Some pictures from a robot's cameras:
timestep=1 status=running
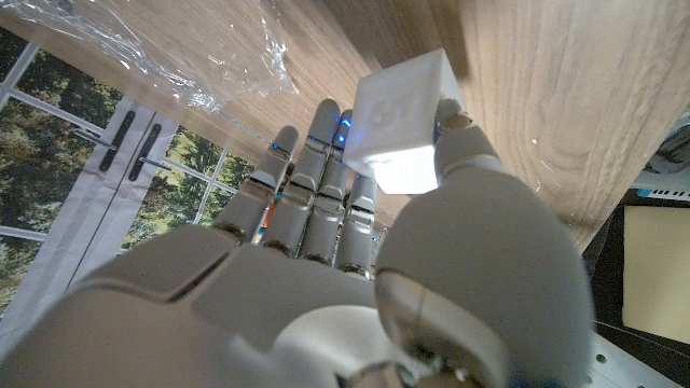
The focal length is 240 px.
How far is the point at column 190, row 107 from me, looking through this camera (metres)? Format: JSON {"answer_m": 0.41}
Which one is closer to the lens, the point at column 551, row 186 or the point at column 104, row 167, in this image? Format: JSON {"answer": "point at column 551, row 186"}
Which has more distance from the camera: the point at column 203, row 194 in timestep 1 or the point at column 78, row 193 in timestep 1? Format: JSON {"answer": "point at column 203, row 194 in timestep 1"}
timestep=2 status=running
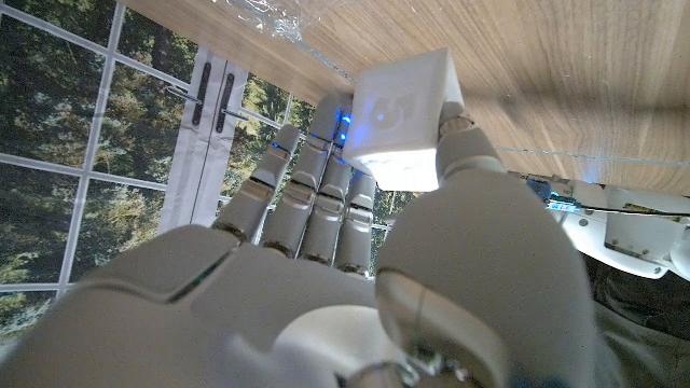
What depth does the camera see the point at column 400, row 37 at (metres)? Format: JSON {"answer_m": 0.28}
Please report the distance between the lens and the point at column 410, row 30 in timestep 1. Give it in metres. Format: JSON {"answer_m": 0.14}
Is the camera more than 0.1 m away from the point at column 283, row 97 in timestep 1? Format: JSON {"answer": true}
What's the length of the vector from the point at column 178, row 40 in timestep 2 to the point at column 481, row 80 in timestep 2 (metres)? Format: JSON {"answer_m": 0.55}
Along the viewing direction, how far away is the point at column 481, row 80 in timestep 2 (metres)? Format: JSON {"answer_m": 0.31}
